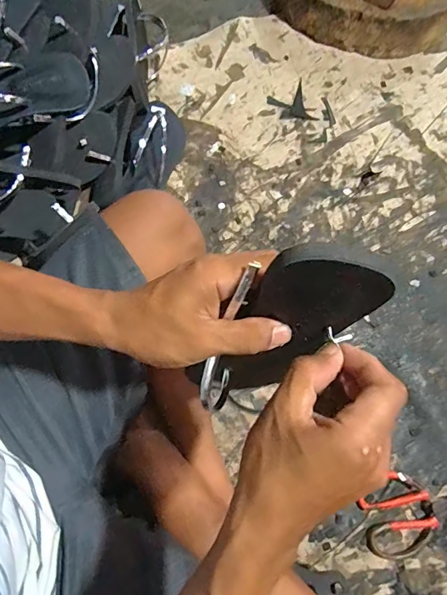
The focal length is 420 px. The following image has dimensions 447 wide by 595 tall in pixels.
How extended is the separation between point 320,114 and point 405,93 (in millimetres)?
165

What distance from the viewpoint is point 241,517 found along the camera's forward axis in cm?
25.5

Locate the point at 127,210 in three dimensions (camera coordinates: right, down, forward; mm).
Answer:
(-111, -99, 480)

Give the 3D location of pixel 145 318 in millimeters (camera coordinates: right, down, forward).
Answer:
(-52, 14, 274)

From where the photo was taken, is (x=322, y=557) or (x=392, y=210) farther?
(x=392, y=210)

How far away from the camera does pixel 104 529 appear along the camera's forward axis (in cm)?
43.0

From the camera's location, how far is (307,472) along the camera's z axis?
240 millimetres

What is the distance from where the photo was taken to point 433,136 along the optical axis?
782mm

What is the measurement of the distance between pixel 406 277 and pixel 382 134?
273mm

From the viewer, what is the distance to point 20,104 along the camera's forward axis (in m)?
0.55

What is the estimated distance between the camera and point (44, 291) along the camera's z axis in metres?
0.29

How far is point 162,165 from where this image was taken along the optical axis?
2.302 ft

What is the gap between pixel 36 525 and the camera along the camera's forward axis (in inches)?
14.34

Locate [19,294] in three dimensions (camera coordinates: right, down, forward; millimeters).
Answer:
(-143, -2, 288)

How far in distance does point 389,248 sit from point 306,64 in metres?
0.40

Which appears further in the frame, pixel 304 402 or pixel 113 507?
pixel 113 507

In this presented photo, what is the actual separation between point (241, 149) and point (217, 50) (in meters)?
0.22

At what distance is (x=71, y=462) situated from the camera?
0.44m

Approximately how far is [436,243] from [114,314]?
61.6cm

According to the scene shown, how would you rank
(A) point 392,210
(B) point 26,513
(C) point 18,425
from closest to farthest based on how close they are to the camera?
(B) point 26,513, (C) point 18,425, (A) point 392,210

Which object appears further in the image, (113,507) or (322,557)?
(322,557)

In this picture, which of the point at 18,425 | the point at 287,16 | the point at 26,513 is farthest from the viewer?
the point at 287,16

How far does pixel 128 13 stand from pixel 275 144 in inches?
14.12
